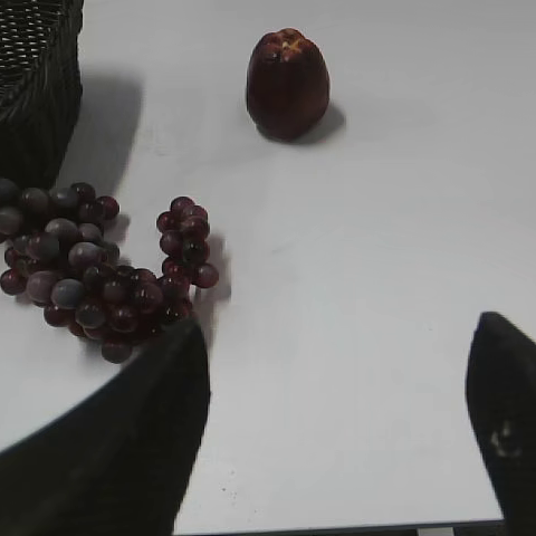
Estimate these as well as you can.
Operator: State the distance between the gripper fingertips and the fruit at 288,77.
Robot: Distance is 379 mm.
